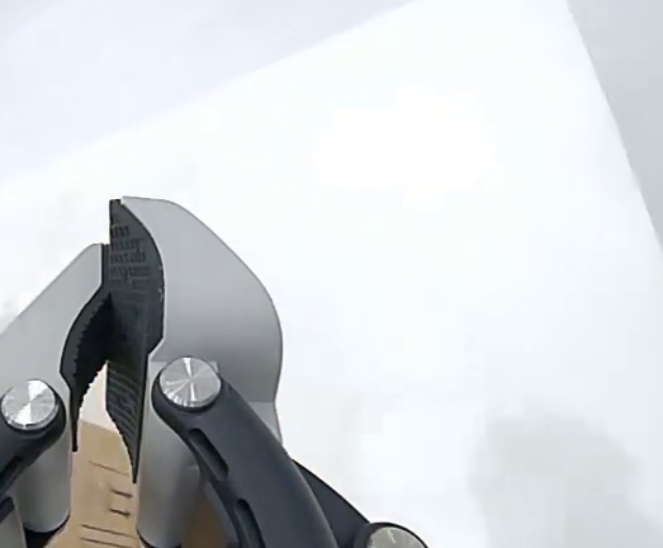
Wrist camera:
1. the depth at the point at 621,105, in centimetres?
Roughly 101.5 cm from the viewpoint.
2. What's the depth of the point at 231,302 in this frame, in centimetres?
Looks like 10.0 cm.
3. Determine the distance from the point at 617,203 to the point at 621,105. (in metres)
The distance is about 0.777 m.
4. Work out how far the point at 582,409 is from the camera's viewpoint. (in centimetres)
It's 29.3 cm away.
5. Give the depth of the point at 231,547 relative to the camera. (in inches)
The depth is 3.0 in.
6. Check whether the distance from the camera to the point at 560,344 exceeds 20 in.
no
